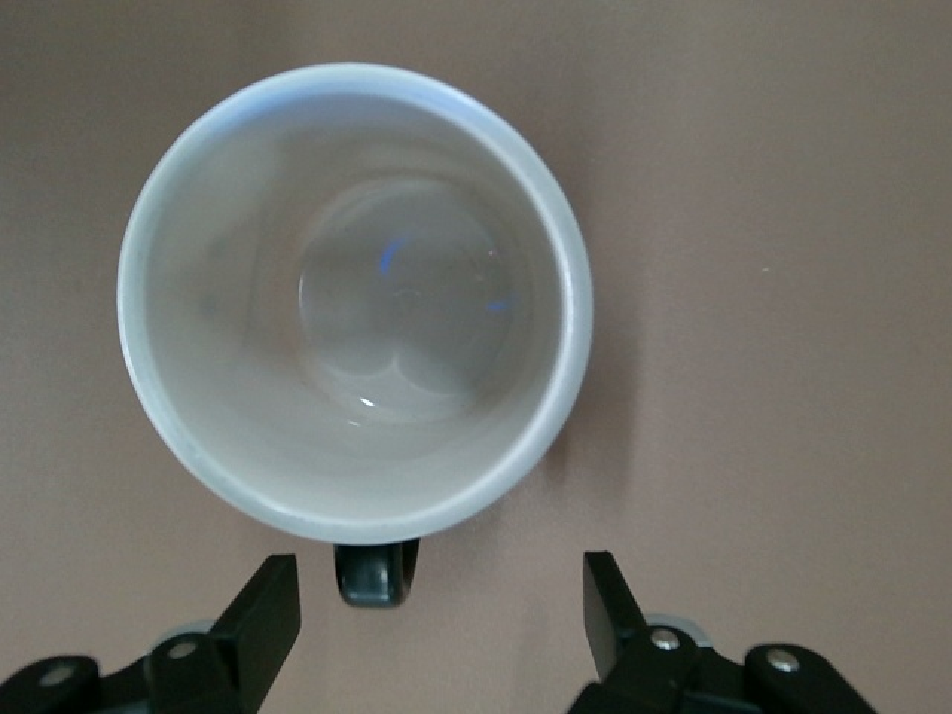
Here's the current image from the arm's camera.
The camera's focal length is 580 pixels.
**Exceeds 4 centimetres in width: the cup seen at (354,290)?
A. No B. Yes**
B

